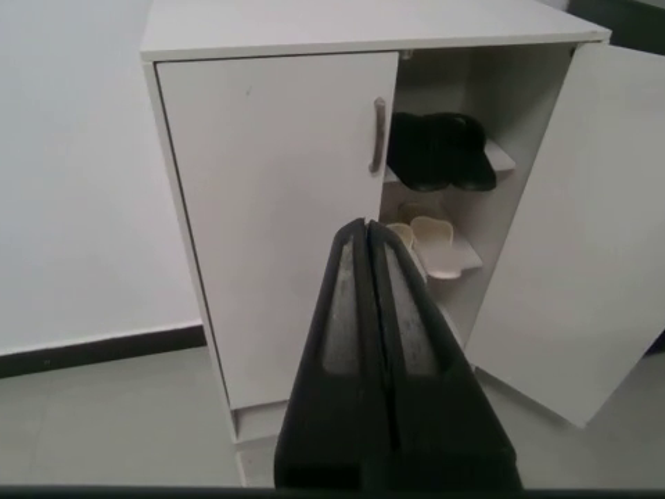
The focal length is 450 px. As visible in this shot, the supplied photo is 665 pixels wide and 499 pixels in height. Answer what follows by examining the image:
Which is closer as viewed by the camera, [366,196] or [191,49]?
[191,49]

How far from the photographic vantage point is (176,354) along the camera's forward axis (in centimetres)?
106.4

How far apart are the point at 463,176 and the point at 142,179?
1.745 feet

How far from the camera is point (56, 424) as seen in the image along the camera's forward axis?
928 millimetres

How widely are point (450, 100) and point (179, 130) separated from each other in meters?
0.555

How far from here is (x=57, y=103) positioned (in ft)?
2.228

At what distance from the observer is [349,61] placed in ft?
1.503

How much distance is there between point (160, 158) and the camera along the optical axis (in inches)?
30.20

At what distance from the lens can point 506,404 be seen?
100.6 cm

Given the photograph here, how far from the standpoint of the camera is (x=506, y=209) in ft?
2.409

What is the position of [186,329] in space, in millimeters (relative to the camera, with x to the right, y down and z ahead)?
(-335, 183, 1038)

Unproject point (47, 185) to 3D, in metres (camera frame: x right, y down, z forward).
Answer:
(-0.474, -0.107, 0.754)

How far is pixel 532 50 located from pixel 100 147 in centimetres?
66.5

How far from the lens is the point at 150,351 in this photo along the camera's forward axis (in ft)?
3.441

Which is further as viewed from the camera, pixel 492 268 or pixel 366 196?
pixel 492 268

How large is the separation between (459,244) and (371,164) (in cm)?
40.3

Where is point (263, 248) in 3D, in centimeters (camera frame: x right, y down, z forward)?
(-8.7, -0.1, 58.0)

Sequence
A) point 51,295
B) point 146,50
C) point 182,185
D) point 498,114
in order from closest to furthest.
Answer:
point 146,50 → point 182,185 → point 498,114 → point 51,295

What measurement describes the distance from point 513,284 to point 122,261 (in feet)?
2.366

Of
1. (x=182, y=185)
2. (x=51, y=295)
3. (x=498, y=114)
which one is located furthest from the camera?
(x=51, y=295)

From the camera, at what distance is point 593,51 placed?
0.525m

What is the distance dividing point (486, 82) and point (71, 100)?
2.134 ft
